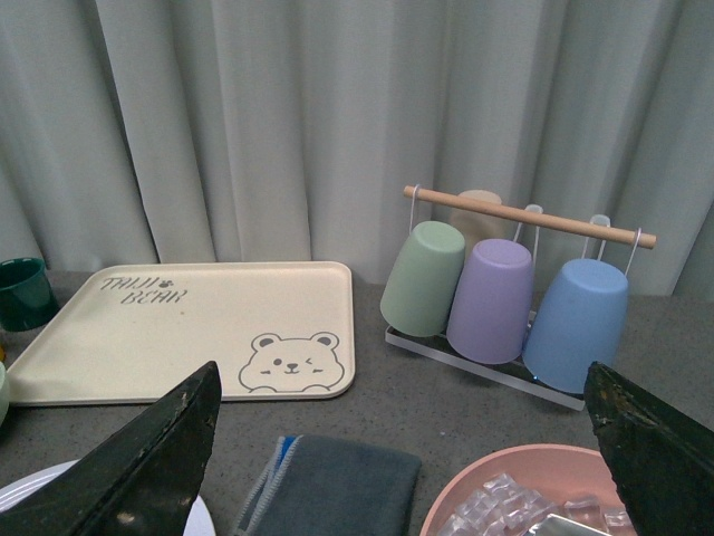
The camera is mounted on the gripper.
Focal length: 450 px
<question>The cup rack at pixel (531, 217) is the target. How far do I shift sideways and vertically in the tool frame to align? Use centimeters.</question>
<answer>Right by 18.1 centimeters, then down by 12.0 centimeters</answer>
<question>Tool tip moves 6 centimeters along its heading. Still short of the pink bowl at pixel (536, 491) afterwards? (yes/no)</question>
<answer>Yes</answer>
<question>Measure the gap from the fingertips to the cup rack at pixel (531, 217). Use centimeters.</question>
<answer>~43.4 centimeters</answer>
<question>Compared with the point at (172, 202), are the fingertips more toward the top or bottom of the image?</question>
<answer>Bottom</answer>
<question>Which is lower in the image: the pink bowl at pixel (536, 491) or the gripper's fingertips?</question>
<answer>The pink bowl at pixel (536, 491)</answer>
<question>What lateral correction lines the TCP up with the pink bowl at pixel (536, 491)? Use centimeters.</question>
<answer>Right by 11.1 centimeters</answer>
